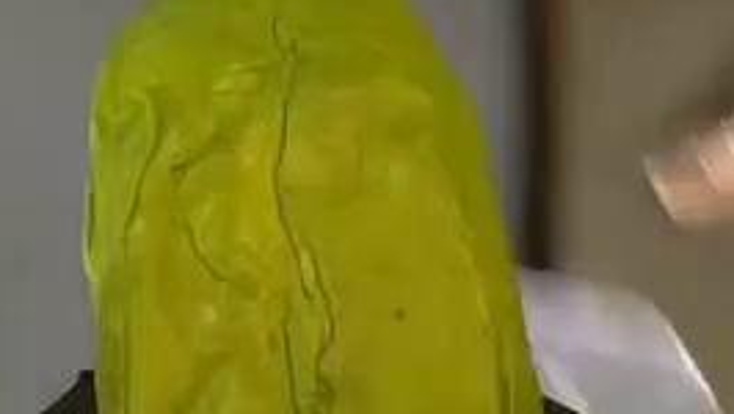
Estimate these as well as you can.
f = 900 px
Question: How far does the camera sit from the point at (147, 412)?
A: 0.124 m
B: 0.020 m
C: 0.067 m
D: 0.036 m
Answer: C

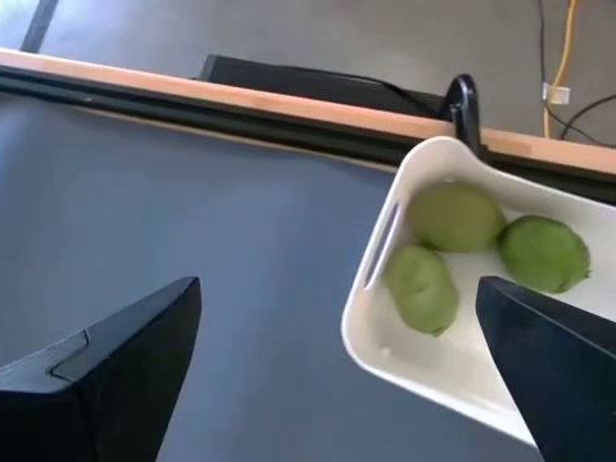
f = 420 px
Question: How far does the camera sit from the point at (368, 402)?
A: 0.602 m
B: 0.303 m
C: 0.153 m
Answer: B

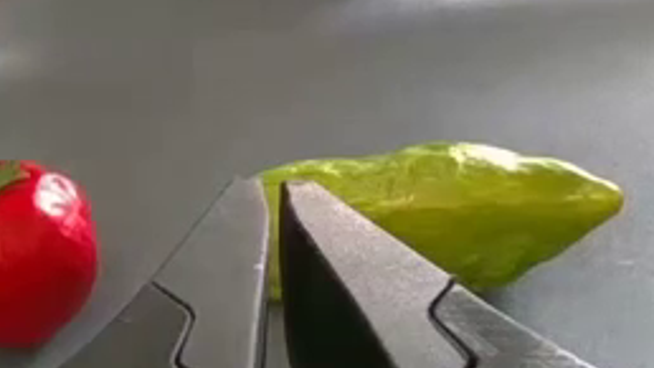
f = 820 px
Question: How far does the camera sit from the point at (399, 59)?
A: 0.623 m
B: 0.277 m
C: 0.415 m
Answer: C

